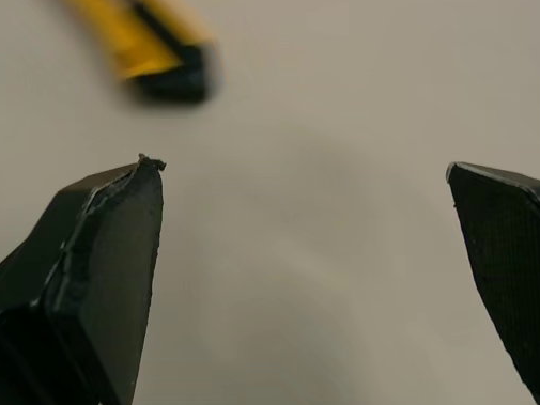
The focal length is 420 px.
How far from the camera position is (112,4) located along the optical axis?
175 millimetres

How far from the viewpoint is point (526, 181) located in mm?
73

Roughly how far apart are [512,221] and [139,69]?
13.9 cm

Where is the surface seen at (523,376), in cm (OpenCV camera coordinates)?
(4.3, 3.0, 6.9)

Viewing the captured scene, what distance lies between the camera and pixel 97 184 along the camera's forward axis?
0.072m

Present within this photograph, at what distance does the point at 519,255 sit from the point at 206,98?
130mm

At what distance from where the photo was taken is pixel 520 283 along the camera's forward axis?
70 mm

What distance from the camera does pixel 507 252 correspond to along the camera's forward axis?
74 mm

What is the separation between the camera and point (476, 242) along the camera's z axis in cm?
8.6

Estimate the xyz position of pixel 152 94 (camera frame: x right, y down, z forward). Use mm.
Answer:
(-45, -42, 162)

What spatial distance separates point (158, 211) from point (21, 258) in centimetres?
3.8

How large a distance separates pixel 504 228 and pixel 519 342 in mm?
20

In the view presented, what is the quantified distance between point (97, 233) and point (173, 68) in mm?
113

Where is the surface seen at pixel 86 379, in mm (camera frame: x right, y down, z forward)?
(-26, 26, 61)

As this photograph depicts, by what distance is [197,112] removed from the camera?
6.53 inches

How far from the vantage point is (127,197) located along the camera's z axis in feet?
0.244

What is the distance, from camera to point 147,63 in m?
0.161

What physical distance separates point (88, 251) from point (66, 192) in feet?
0.049
